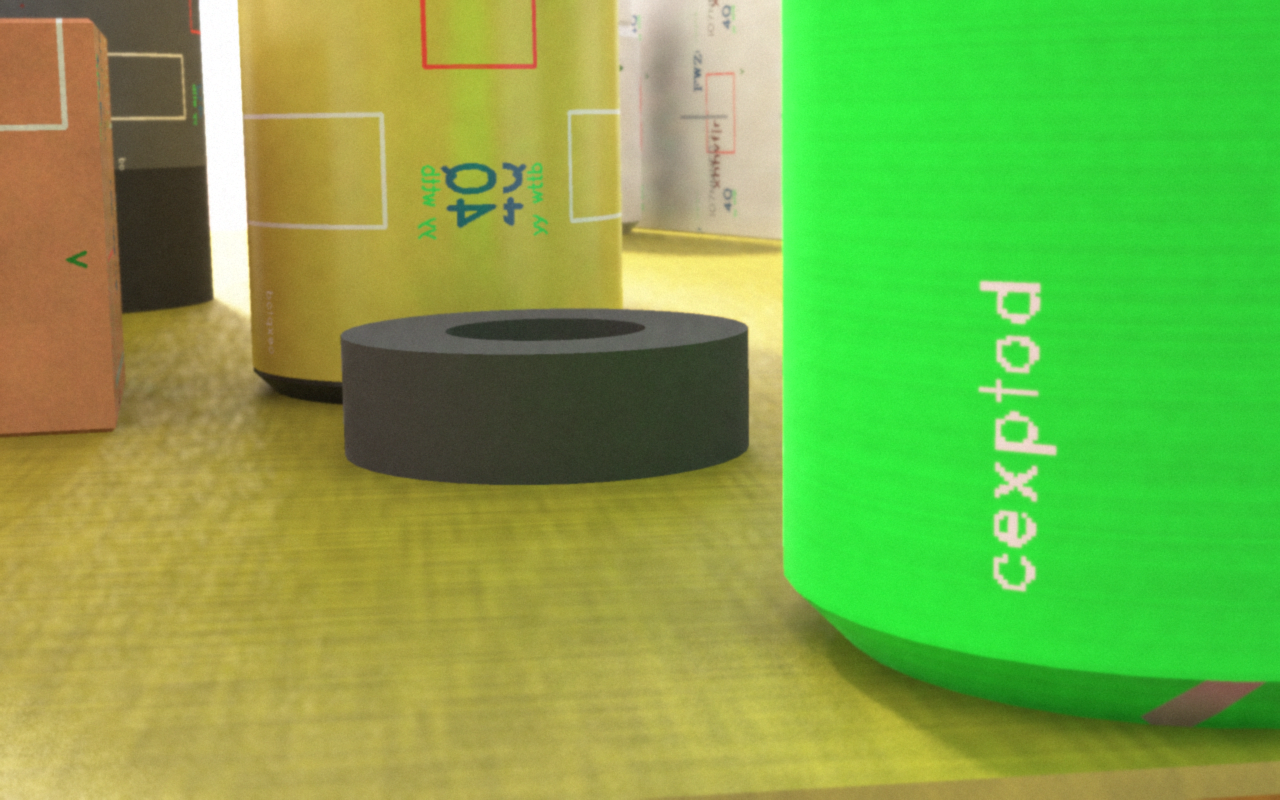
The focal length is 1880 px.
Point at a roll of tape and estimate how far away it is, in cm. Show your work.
Position in the image: (545, 395)
Endpoints: (343, 400), (748, 393)
Apparent size = √((748 − 343)² + (400 − 393)²) = 405 px
True size ≈ 6.2 cm
Distance = focal length × true size ÷ apparent size = 1880 × 6.2 ÷ 405 = 28.8 cm
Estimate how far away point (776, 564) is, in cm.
22.1
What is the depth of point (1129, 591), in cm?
15.5
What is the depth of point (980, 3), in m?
0.154
